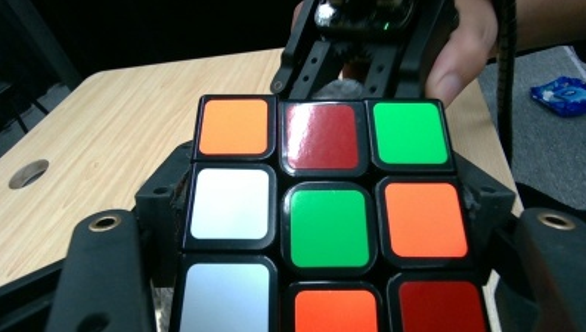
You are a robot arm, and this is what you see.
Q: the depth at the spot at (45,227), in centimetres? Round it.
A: It's about 31 centimetres away.
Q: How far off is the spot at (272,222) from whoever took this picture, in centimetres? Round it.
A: It's about 8 centimetres away.
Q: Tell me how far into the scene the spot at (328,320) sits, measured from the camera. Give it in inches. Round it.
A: Close to 3 inches.
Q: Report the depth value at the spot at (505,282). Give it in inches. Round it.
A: It's roughly 3 inches from the lens.
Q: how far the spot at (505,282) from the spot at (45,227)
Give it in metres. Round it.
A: Around 0.38 metres.
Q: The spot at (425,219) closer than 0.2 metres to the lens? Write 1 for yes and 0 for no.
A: 1
